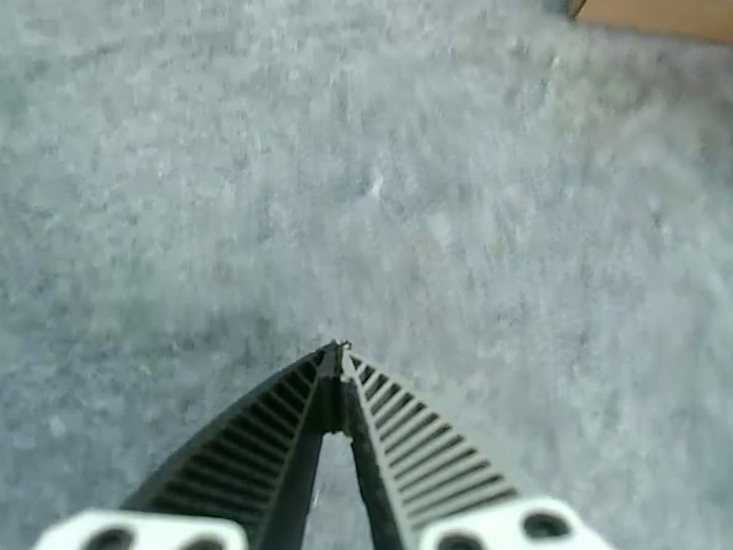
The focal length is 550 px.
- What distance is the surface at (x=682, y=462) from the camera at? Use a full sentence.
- The estimated depth of the surface at (x=682, y=462) from the camera is 0.144 m.
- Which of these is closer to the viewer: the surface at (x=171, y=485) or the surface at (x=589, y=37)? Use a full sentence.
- Comparing the surface at (x=171, y=485) and the surface at (x=589, y=37), the smaller distance from the camera belongs to the surface at (x=171, y=485).
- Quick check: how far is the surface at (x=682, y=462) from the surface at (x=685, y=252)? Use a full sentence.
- Taking depth into account, the surface at (x=682, y=462) and the surface at (x=685, y=252) are 0.057 m apart.
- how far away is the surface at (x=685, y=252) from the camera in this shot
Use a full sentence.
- The camera is separated from the surface at (x=685, y=252) by 0.157 m.
